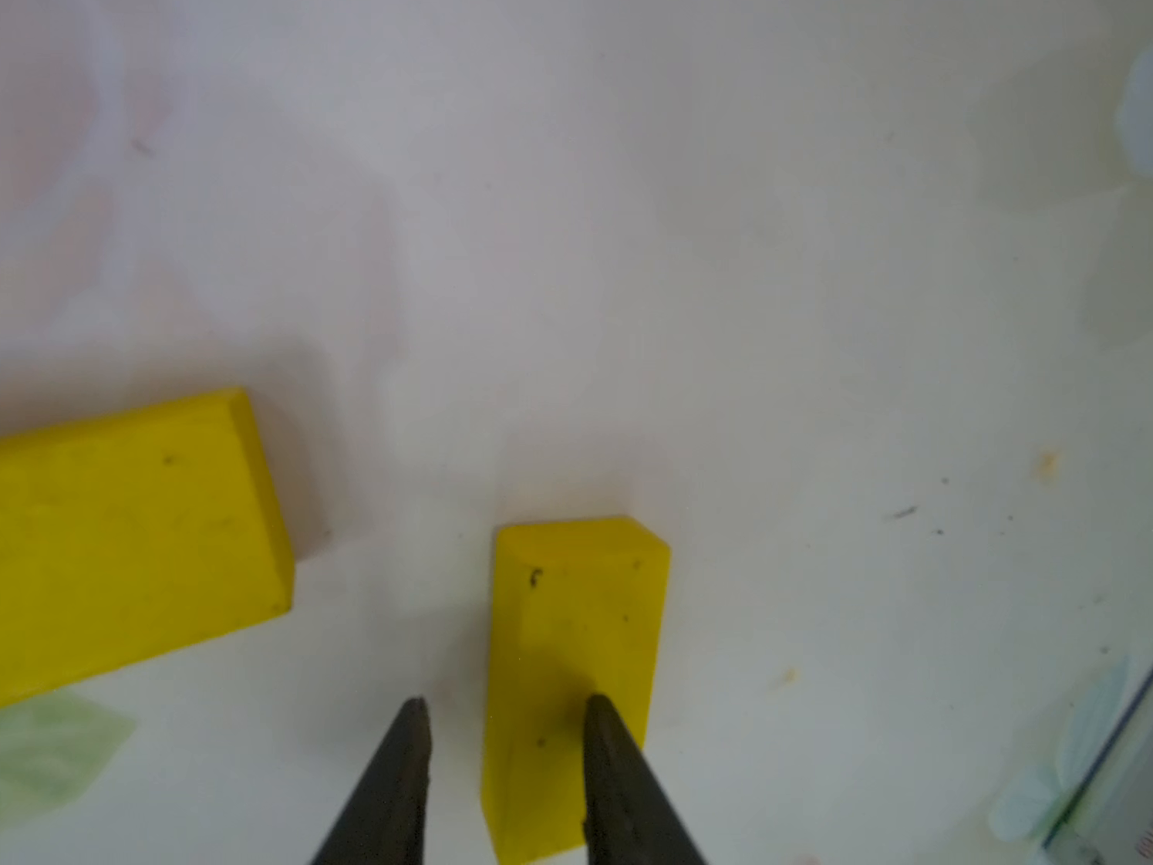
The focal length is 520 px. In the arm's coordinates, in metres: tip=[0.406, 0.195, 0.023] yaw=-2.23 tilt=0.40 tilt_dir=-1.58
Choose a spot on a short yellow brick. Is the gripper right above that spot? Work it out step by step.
Short yellow brick: at (571, 643)
Going straight down, the gripper lands at: (508, 719)
Offset right in the picture: about 0.010 m
Offset up in the picture: about 0.015 m
Picture right, in the arm's axes = (cos(yaw), sin(yaw)) = (cos(-2.23), sin(-2.23)) = (-0.612, -0.790)
Picture up, in the arm's axes = (-sin(yaw), cos(yaw)) = (0.790, -0.612)
Move = offset right * picture right + offset up * picture up = 0.010 * (-0.612, -0.790) + 0.015 * (0.790, -0.612) = (0.006, -0.017) m
Goal = tip + move = (0.406, 0.195) + (0.006, -0.017) = (0.412, 0.178) m
Distance to move = sqrt(0.006^2 + (-0.017)^2) = 0.018 m
Lined up (within 0.02 m)? 0.018 < 0.02, so yes
